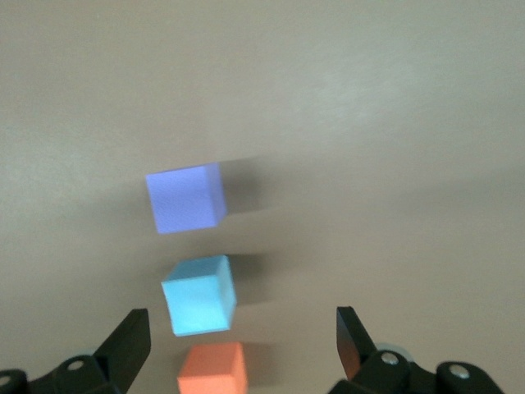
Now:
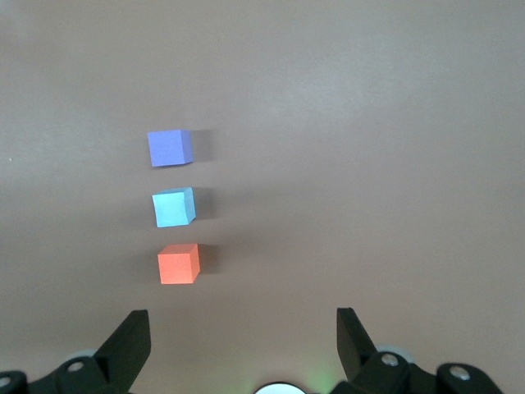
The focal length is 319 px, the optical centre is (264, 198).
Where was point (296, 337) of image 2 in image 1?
out of view
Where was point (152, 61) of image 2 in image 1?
[147, 48]
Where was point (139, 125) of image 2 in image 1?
[131, 159]
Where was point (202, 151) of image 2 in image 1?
[240, 195]
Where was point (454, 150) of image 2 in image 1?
out of view
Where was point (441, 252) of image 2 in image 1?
out of view
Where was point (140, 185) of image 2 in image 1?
[141, 256]
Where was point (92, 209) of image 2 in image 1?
[68, 296]
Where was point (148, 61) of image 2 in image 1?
[140, 47]
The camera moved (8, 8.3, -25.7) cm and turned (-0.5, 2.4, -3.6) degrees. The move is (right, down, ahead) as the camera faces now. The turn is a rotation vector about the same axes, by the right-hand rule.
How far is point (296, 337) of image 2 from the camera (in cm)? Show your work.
Match in image 1: out of view, so can't triangulate
Depth ~ 69.3 cm
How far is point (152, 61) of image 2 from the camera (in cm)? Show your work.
Match in image 1: (147, 48)
Lens distortion: small
Without the rotation = (147, 48) rotated by (0.5, -2.4, 3.6) degrees = (141, 35)
Shift in y = 35 - 61 = -26 px
Pixels from centre = 35 - 198 = -163 px
Depth = (focal length * move down - pixels from centre * move ahead) / shift = (319 * 8.3 - (-163) * (-25.7)) / (-26) = (2647.7 - 4189.1) / (-26) = -1541.4 / (-26) = 59.3 cm
